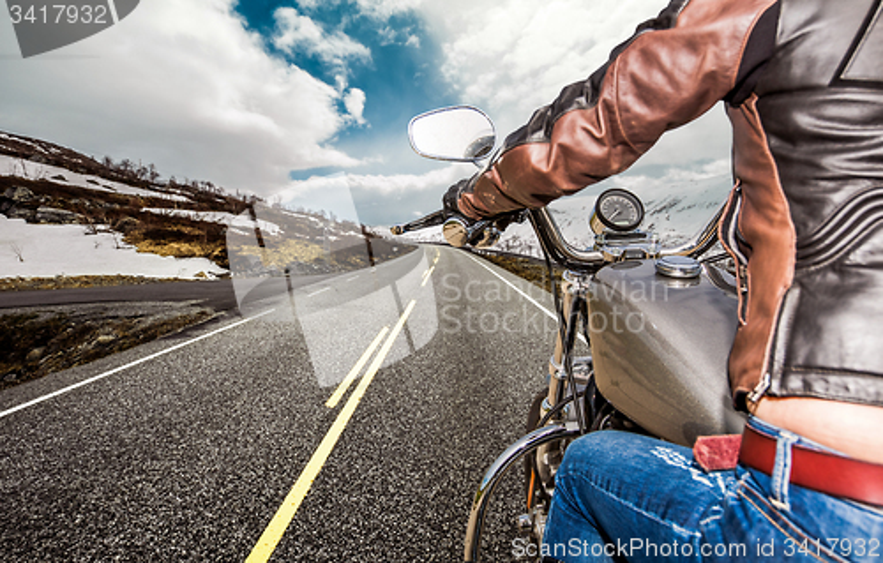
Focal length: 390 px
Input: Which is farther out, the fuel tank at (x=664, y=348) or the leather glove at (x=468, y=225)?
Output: The leather glove
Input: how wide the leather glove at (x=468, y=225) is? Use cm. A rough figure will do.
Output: 11 cm
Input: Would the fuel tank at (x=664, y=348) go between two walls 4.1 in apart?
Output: Nope
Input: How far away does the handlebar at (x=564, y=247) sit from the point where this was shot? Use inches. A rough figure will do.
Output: 26 in
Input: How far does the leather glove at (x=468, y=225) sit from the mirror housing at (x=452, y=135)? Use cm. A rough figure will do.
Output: 16 cm
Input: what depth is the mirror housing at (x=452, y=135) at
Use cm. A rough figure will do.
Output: 66 cm
